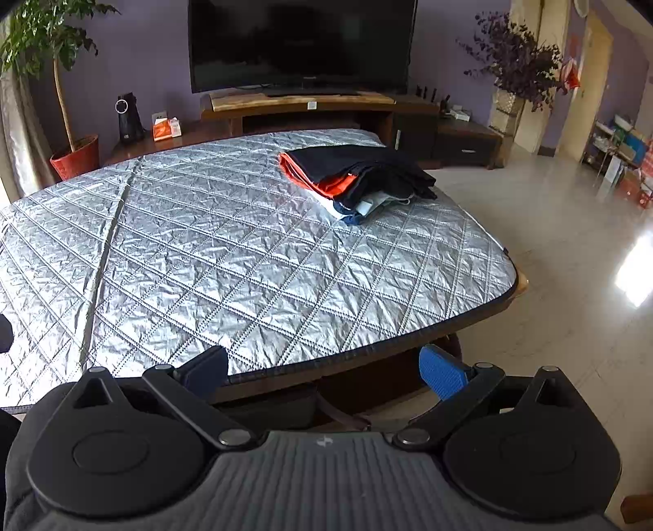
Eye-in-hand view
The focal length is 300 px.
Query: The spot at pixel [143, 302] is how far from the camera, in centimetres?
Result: Around 36.2 centimetres.
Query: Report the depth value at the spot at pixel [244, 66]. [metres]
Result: Looks like 1.070 metres.
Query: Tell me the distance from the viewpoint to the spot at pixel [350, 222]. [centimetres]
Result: 50.2 centimetres.
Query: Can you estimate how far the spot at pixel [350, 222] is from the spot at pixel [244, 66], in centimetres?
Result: approx 111.4 centimetres
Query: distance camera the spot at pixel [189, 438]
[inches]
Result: 2.1 inches from the camera.
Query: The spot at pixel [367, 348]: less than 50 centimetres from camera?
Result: Yes
